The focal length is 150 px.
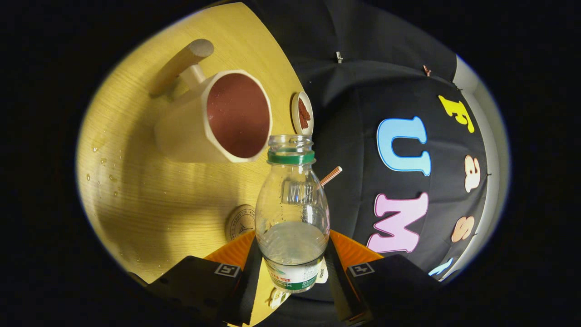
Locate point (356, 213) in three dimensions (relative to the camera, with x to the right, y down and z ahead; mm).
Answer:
(271, 220, 579)

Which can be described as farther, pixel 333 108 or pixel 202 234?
pixel 333 108

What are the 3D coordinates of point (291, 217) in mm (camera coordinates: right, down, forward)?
(-2, 35, 91)

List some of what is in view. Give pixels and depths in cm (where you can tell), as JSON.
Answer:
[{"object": "striped straw", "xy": [331, 175], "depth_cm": 32.5}, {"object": "wooden table", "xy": [150, 200]}, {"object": "small round dish", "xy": [302, 114], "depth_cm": 54.0}, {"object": "round cork coaster", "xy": [241, 221], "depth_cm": 22.1}, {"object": "cream faceted cup", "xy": [218, 120]}, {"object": "clear plastic bottle", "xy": [292, 213]}]

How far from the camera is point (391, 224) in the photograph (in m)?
0.51

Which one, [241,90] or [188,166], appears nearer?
[241,90]

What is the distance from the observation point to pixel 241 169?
248mm

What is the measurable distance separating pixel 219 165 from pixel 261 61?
1.208 ft

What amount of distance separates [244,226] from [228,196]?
6.8cm

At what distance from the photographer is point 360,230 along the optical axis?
1.826ft

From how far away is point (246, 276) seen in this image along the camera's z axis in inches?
2.45

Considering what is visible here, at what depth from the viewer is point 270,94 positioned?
1.193ft

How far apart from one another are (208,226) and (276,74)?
0.52m

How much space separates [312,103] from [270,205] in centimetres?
87.4

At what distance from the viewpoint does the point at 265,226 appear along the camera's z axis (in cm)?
9.5

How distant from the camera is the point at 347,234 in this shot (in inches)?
22.49

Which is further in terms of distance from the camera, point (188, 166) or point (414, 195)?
point (414, 195)

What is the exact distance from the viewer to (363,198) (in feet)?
1.92
